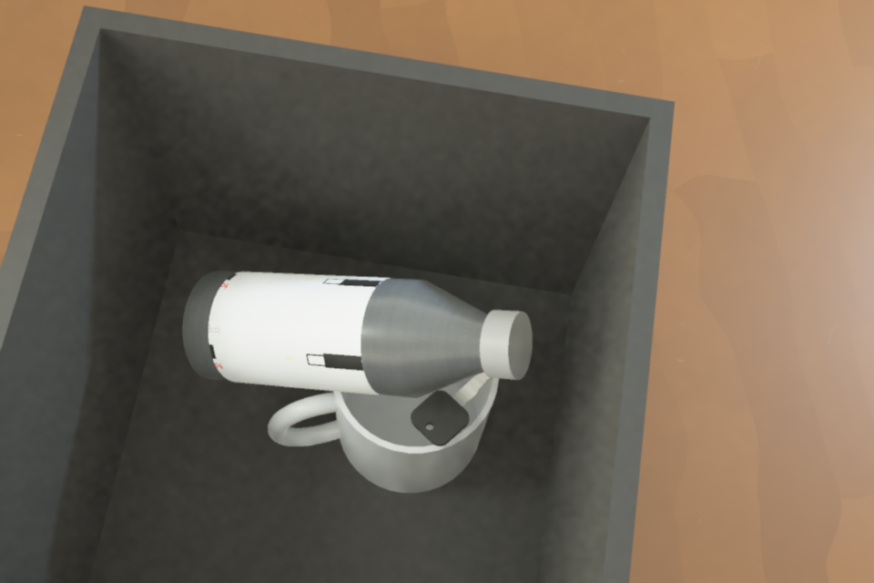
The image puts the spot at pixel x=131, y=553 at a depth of 0.634 m.
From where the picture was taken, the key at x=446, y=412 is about 0.561 m away.
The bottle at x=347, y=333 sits 0.513 m from the camera.
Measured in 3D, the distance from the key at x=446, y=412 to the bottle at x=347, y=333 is 0.076 m.
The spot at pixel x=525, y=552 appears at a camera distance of 0.644 m.
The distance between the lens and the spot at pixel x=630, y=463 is 0.443 m.
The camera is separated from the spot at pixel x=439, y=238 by 0.652 m.
